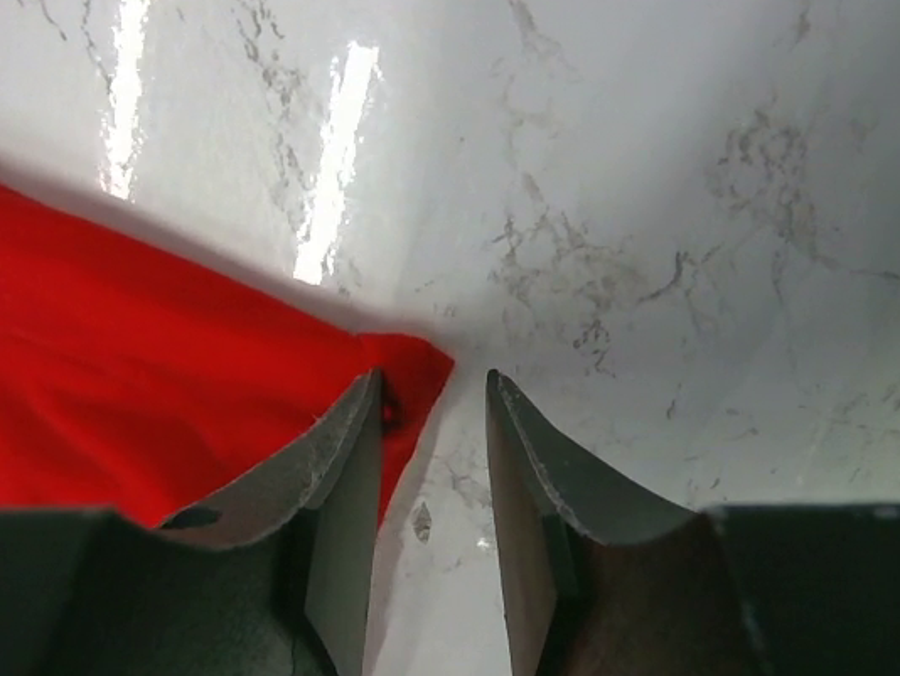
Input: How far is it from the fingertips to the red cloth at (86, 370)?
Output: 0.107 meters
